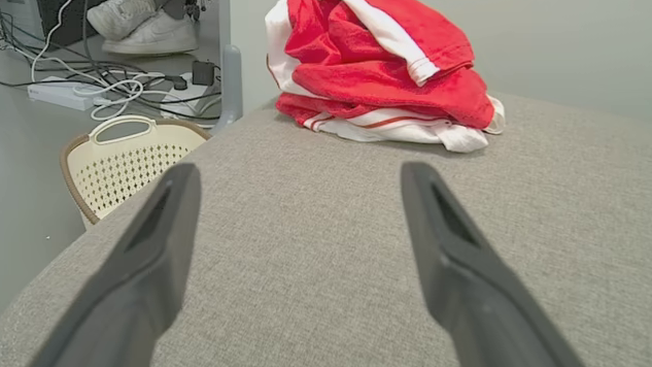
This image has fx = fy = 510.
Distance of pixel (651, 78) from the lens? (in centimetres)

roughly 71.8 centimetres

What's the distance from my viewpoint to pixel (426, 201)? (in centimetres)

roughly 9.5 centimetres

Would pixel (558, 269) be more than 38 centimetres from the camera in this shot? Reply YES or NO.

NO

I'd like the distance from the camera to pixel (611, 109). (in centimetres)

roughly 75.9 centimetres

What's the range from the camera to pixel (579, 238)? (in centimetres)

roughly 32.0 centimetres

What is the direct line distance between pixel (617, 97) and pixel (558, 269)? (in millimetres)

roughly 568 millimetres

